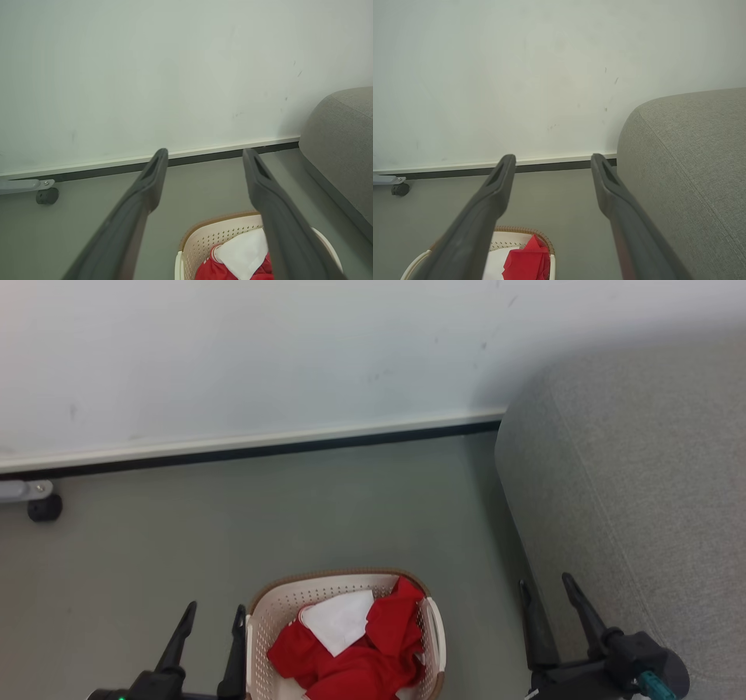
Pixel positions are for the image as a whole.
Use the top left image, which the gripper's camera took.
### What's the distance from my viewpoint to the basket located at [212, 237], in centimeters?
43.6 cm

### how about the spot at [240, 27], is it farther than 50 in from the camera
no

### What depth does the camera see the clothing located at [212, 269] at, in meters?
0.417 m

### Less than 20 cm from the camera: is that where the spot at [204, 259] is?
no

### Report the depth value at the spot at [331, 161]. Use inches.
20.2 in

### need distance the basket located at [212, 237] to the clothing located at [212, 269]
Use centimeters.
7.3 cm

